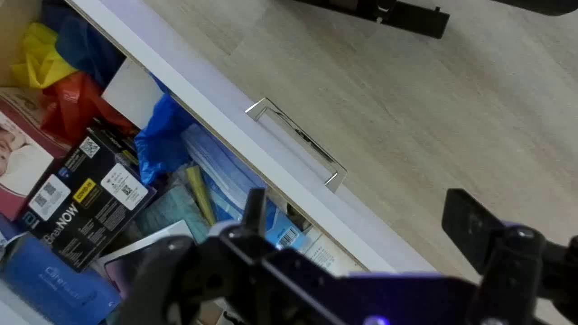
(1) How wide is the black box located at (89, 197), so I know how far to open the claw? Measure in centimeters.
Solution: About 10.7 cm.
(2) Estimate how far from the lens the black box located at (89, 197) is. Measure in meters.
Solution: Roughly 0.408 m.
